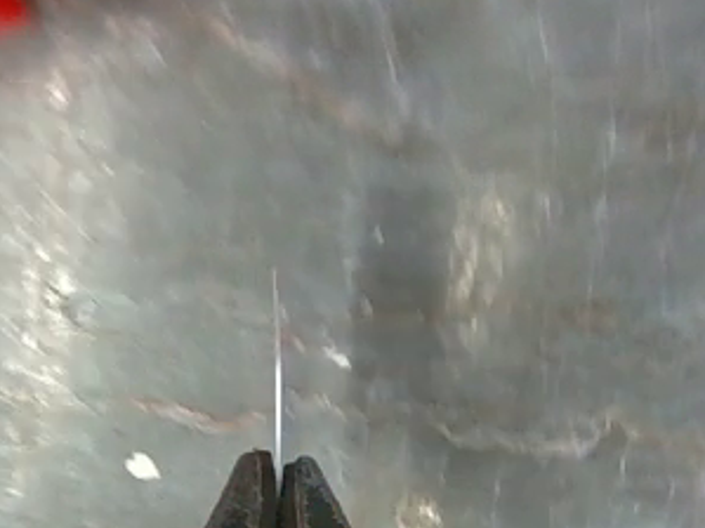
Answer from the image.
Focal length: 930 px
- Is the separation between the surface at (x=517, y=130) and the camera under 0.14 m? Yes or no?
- No.
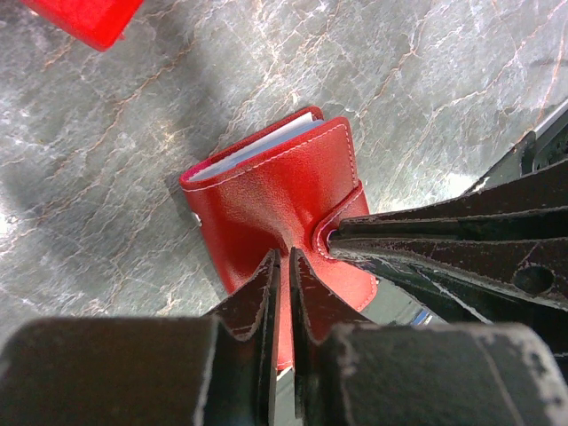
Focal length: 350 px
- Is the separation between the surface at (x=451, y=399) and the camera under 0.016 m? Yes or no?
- No.
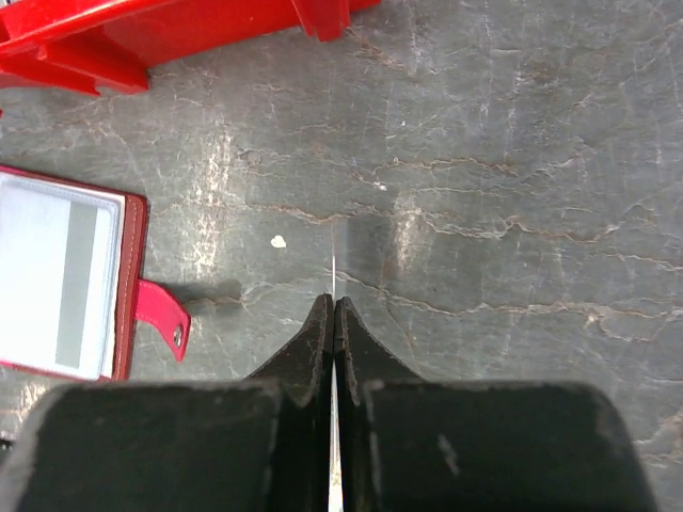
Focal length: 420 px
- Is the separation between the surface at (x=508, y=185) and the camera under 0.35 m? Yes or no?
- Yes.
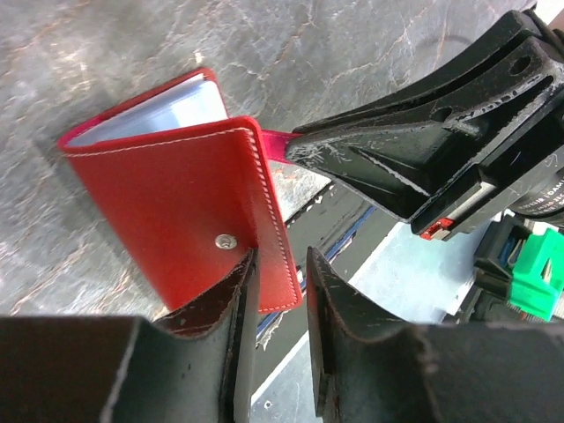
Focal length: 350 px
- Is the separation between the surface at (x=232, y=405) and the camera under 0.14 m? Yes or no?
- Yes.
